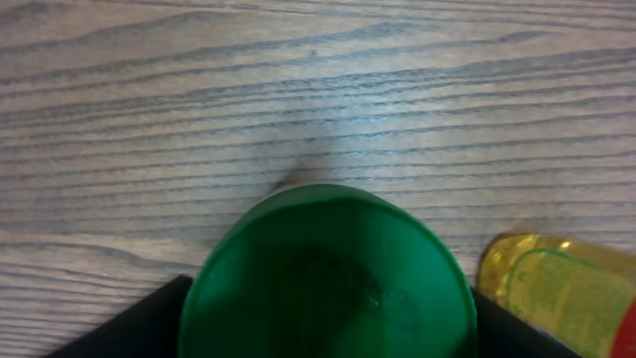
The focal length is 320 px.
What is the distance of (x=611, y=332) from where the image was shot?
0.106 m

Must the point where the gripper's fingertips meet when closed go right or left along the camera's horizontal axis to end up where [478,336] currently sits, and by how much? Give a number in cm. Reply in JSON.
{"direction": "right", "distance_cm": 3.8}

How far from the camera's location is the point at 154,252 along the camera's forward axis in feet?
0.559

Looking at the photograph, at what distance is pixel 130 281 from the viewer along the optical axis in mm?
171

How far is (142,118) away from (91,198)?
5.0 cm

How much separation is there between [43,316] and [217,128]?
0.448ft

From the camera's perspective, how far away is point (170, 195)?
0.169 metres

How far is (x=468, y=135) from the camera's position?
0.172 metres

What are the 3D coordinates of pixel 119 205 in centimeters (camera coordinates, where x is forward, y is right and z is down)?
(16.9, -10.5, 1.3)

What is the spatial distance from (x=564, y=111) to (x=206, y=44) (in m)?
0.194

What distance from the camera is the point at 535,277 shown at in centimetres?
14.0

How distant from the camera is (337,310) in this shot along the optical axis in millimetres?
74

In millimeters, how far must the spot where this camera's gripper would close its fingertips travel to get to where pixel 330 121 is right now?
99

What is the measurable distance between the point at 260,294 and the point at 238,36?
14.1 cm

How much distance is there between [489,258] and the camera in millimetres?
170

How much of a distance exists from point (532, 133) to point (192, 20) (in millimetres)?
190

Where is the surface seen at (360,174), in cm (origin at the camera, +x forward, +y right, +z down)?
(17.1, 2.2, -0.3)

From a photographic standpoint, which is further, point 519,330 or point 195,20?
point 195,20

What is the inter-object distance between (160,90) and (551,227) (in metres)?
0.221

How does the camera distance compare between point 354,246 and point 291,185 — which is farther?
point 291,185

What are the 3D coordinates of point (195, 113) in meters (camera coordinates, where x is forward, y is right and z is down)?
(0.168, -0.065, -0.035)

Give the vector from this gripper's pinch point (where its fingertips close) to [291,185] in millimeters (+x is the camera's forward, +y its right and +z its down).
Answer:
(75, -13, -31)

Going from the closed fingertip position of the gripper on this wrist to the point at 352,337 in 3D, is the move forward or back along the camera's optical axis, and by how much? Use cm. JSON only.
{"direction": "back", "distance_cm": 2.1}

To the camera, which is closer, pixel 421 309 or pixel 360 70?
pixel 421 309

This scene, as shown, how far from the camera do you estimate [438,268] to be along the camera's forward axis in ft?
0.247
